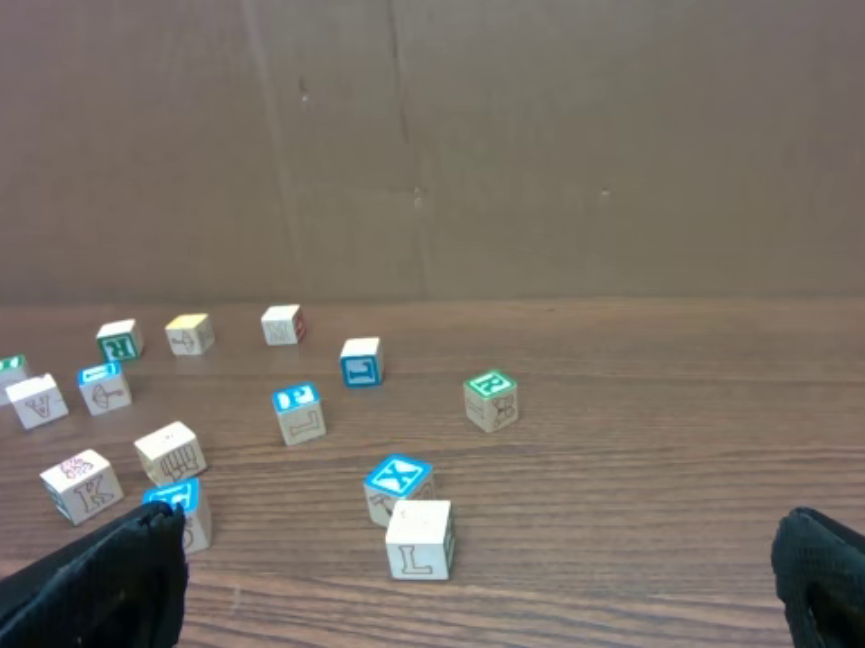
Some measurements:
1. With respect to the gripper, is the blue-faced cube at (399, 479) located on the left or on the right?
Left, no doubt.
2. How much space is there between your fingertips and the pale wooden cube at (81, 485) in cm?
Something like 37.5 cm.
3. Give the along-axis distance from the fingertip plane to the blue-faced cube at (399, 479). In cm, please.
Roughly 19.7 cm.
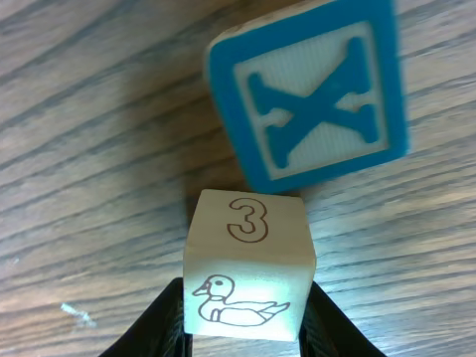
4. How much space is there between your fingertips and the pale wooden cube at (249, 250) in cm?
Something like 2.7 cm.
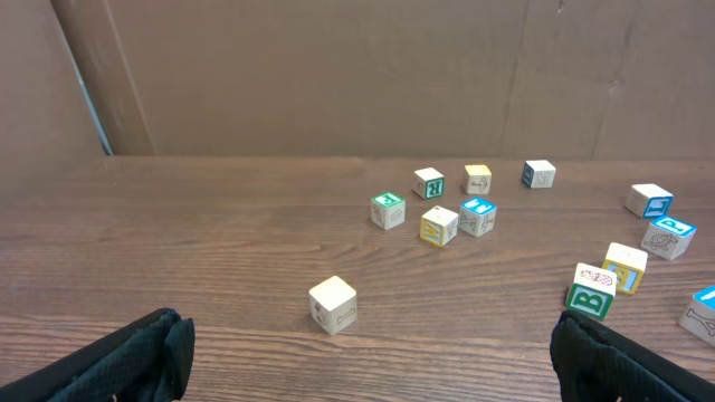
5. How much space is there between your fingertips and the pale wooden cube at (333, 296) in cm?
Something like 20.7 cm.
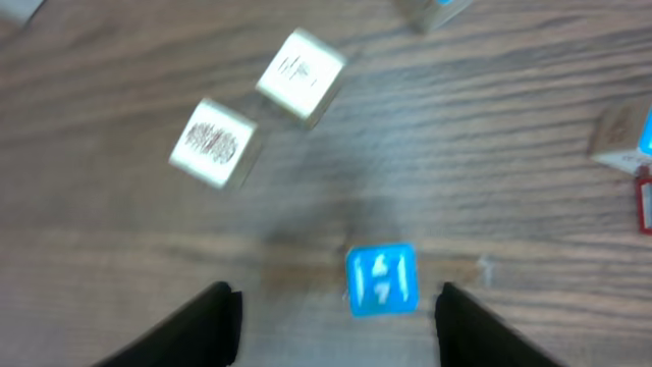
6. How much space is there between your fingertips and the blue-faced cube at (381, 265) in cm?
Something like 5.7 cm.
